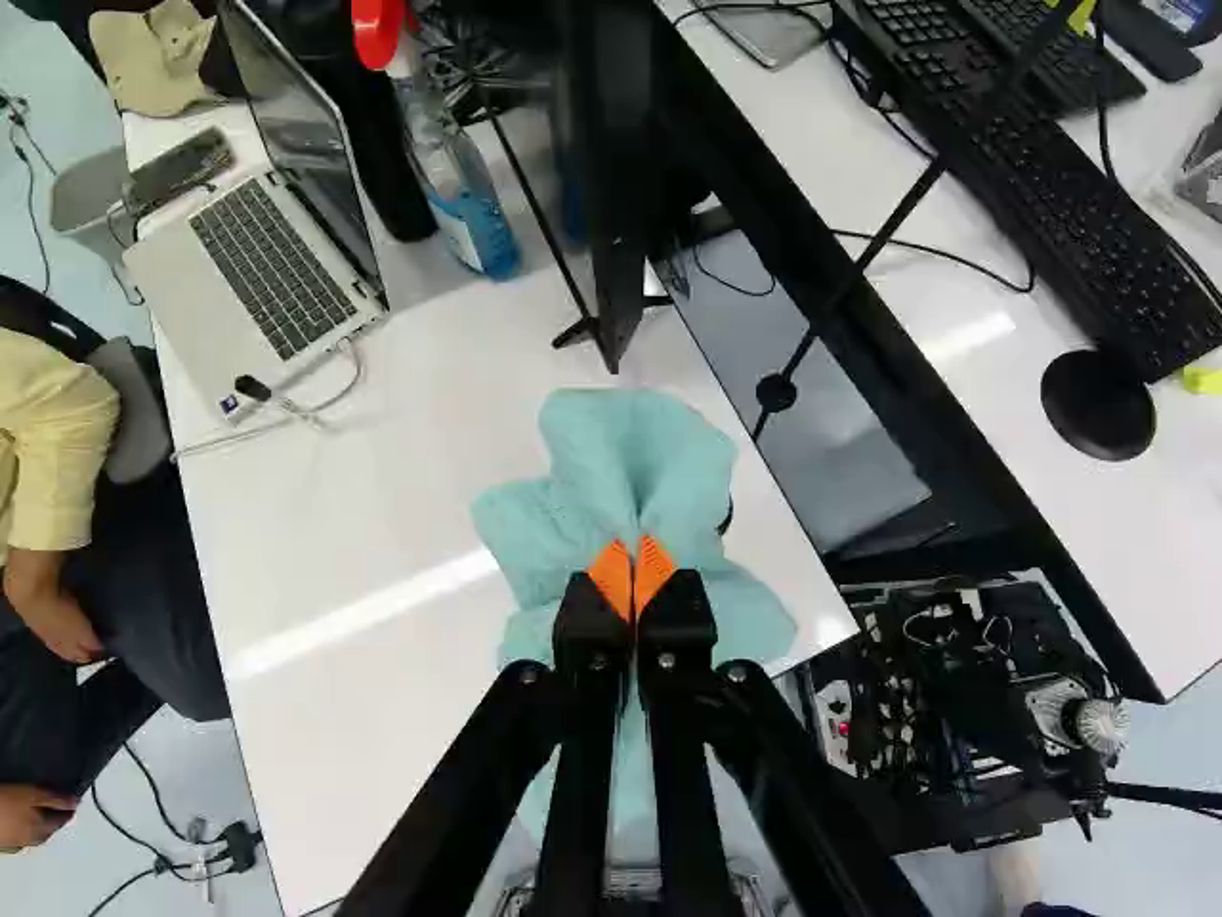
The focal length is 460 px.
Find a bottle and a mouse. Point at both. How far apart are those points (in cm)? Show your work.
Bottle: pixel (461, 191), depth ≈ 46.2 cm
Mouse: pixel (1096, 402), depth ≈ 33.8 cm
Offset across the image ≈ 57.3 cm
Depth offset = 46.2 - 33.8 = 12.4 cm
Distance = √(offset across the image² + depth offset²) = √(57.3² + 12.4²) = 58.6 cm
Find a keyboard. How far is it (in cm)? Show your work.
Position in the image: (277, 277)
Edge pixels: (236, 292), (305, 244)
Size in pixels = √((305 - 236)² + (292 - 244)²) = 84 px
Actual size ≈ 10.2 cm
Depth = focal length × actual size / size in pixels = 460 × 10.2 / 84 = 55.9 cm
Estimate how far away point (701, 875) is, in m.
0.08
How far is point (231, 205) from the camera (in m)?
0.59
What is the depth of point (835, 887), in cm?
8.1
